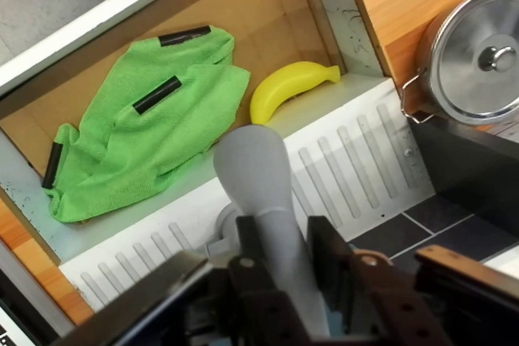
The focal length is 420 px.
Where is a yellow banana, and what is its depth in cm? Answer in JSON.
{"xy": [299, 76], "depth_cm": 39.9}
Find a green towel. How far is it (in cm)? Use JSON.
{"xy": [128, 150], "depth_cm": 41.3}
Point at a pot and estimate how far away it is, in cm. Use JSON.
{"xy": [488, 47], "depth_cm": 30.2}
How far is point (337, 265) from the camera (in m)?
0.128
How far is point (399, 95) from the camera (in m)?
0.339
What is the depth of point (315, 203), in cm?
37.1
